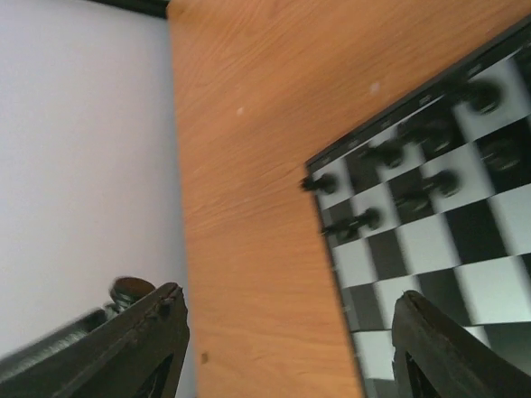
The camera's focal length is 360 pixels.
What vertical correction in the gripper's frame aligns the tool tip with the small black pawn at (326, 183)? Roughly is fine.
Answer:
down 6 cm
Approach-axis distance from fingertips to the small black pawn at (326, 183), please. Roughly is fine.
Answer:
~17 cm
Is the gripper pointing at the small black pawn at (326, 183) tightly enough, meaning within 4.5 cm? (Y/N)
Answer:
N
